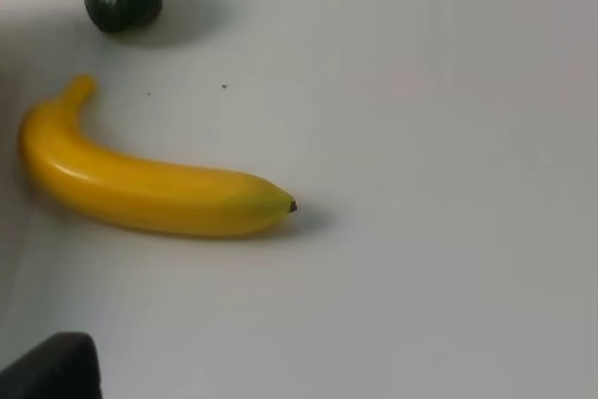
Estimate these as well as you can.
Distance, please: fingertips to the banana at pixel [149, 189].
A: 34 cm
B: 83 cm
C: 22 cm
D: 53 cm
A
